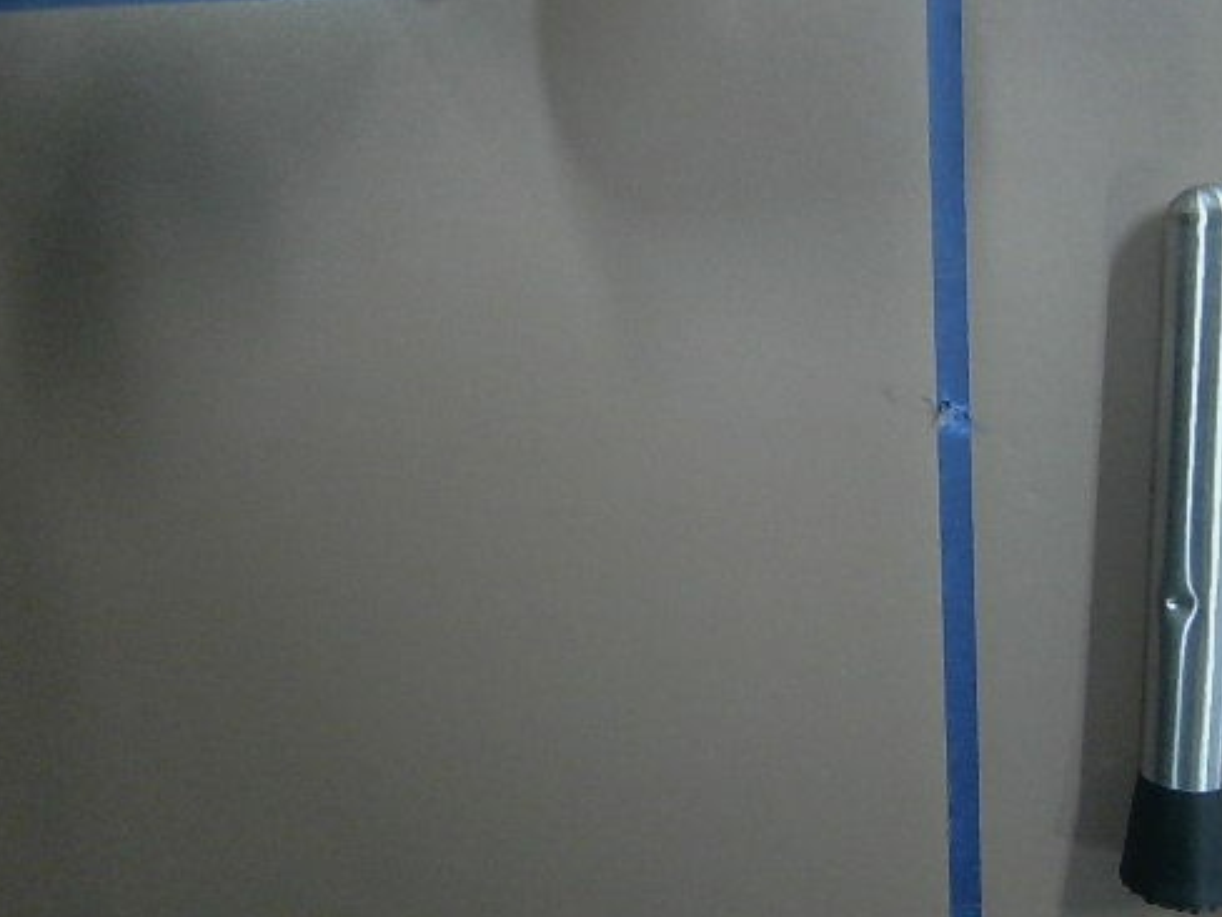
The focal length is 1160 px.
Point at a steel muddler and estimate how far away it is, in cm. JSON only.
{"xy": [1193, 559], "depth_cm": 33.7}
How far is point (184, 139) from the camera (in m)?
0.335
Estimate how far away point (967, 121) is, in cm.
33.6
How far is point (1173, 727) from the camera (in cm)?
34.2
